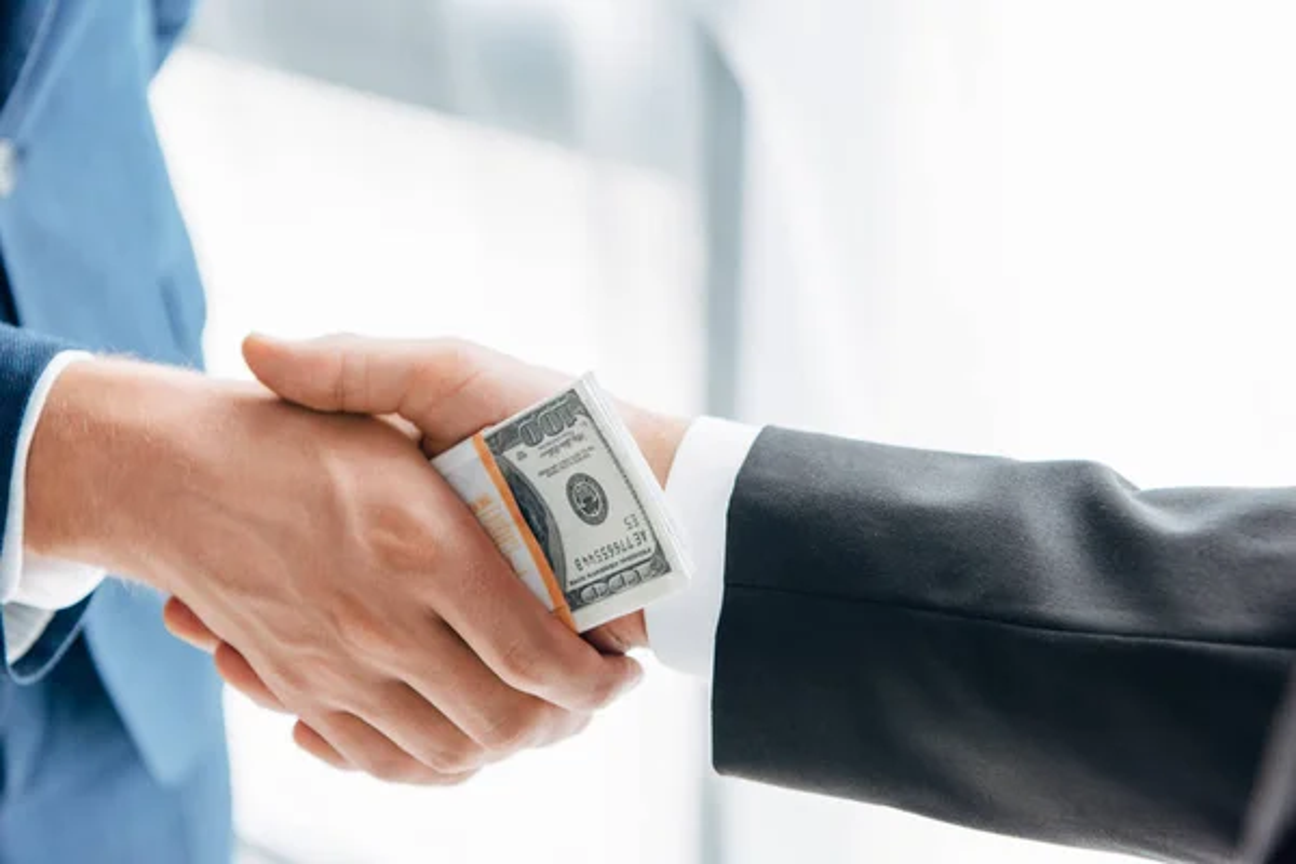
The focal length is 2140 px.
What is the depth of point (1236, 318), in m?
0.62
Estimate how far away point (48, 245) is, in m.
0.71
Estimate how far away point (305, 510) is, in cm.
64.5
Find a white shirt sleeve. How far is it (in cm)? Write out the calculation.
Position in the image: (703, 541)
Opposite edges: (681, 670), (718, 420)
Apparent size = sqrt((718 - 681)^2 + (670 - 420)^2) = 253 px
Physical size: about 7.6 cm
Depth = focal length * physical size / apparent size = 2140 * 7.6 / 253 = 64.3 cm
